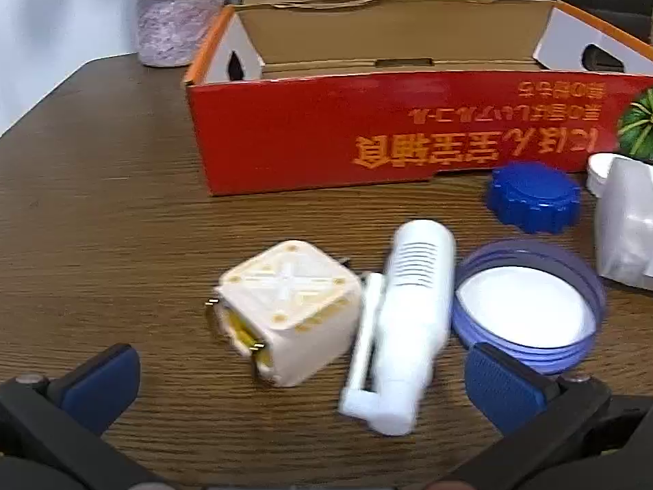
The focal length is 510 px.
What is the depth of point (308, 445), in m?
0.167
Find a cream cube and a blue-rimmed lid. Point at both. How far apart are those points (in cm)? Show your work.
Cream cube: pixel (286, 306), depth: about 18.0 cm
Blue-rimmed lid: pixel (526, 306), depth: about 20.5 cm
Offset in the image plane: about 10.3 cm
Depth offset = 20.5 - 18.0 = 2.5 cm
Distance = sqrt(offset in the image plane^2 + depth offset^2) = sqrt(10.3^2 + 2.5^2) = 10.6 cm
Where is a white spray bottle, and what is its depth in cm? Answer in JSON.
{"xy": [409, 313], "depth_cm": 18.2}
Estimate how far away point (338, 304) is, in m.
0.183
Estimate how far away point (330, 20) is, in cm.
46.0
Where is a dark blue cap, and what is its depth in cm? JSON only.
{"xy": [532, 198], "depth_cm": 25.2}
